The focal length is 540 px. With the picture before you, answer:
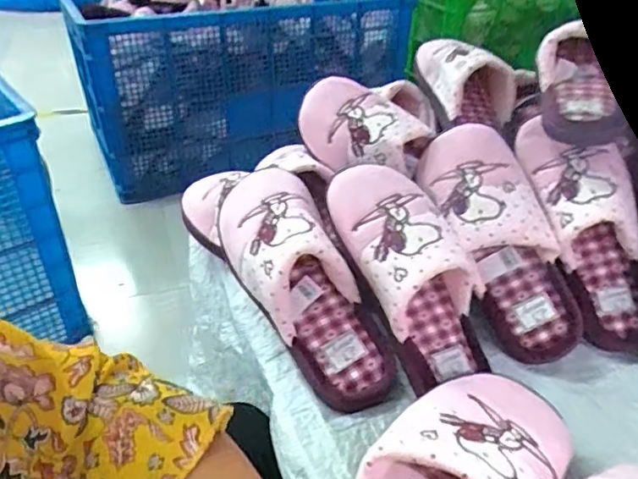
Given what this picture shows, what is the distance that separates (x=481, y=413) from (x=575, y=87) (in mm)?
352

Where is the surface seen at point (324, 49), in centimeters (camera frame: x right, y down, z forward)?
(1.7, -59.6, 168.5)

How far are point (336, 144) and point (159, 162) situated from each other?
115.8cm

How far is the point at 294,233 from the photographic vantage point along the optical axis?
0.46m

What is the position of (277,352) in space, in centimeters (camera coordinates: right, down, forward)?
(-3.8, 10.3, 49.0)

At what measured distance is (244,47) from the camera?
1569mm

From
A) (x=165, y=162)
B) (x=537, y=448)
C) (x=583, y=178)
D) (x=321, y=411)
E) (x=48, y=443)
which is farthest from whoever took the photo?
(x=165, y=162)

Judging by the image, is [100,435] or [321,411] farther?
[321,411]

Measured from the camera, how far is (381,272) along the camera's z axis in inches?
17.76

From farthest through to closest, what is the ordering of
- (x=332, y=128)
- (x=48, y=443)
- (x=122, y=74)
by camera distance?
1. (x=122, y=74)
2. (x=332, y=128)
3. (x=48, y=443)

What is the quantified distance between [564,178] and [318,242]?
253 mm

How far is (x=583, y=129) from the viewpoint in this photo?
50.2cm

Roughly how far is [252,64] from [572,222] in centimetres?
130.5

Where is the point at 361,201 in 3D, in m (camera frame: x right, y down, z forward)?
(0.039, -0.034, 0.487)

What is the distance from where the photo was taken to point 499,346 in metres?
0.51

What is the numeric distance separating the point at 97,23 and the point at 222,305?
3.296ft

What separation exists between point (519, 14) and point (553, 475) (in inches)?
80.20

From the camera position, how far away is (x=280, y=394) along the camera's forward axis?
0.47m

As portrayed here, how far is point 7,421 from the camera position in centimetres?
22.7

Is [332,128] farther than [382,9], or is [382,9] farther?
[382,9]

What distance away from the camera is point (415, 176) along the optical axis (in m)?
0.56

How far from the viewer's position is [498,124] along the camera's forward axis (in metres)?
0.63

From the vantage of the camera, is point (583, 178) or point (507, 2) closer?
point (583, 178)
